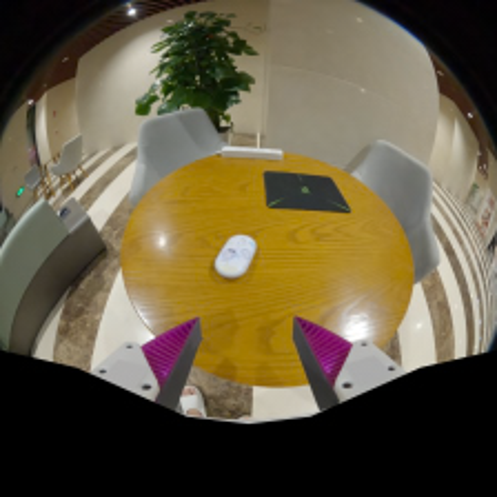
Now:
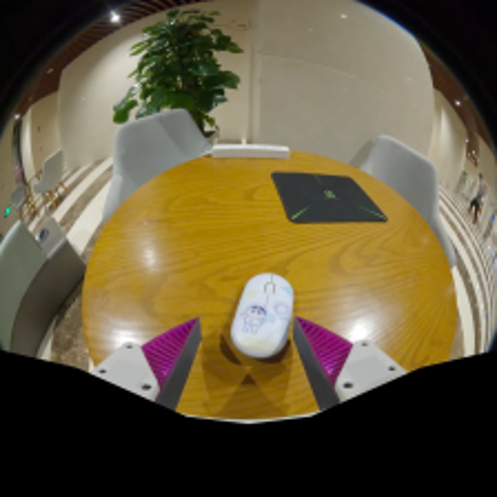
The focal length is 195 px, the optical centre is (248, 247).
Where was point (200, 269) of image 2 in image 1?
[204, 231]
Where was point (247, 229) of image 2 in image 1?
[237, 210]
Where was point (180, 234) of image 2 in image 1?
[193, 210]
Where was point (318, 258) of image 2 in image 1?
[280, 231]
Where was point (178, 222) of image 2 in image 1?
[192, 203]
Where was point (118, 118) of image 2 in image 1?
[140, 111]
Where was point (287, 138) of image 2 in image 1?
[290, 140]
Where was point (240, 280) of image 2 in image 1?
[227, 238]
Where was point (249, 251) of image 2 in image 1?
[236, 223]
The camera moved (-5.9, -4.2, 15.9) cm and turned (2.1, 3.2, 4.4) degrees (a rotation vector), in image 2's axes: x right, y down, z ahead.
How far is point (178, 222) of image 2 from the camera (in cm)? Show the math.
Match in image 1: (192, 203)
Lens distortion: small
Without the rotation = (192, 203) rotated by (-2.1, -3.2, -4.4) degrees = (177, 215)
Shift in y = 215 - 222 = -7 px, too small to triangulate
Estimated depth ≈ 33.1 cm
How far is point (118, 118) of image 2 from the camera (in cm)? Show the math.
Match in image 1: (140, 111)
Lens distortion: too large to triangulate
Estimated depth ≈ 107.9 cm
